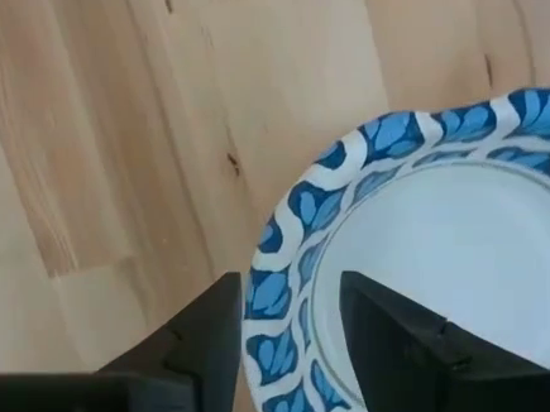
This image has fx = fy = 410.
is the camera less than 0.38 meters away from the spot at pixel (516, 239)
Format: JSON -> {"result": true}
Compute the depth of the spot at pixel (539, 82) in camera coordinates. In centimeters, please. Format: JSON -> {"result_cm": 18.5}
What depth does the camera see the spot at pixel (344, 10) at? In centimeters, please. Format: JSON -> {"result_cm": 17.9}
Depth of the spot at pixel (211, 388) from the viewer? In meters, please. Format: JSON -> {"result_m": 0.066}
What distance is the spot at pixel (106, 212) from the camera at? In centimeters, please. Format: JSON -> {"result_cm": 18.8}
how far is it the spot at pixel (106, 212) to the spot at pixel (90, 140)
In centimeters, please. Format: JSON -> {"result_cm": 3.4}
